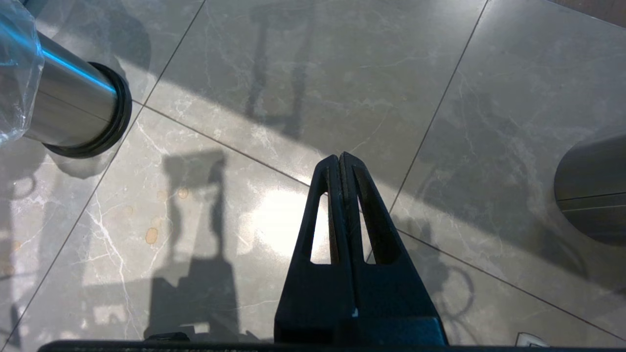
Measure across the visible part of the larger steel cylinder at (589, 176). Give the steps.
True size ≈ 18.2 cm
Endpoints: (589, 142), (589, 237)
Size in pixels = 237 − 142 = 95 px
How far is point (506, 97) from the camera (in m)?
0.64
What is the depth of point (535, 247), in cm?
60.1
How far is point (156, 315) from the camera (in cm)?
63.5
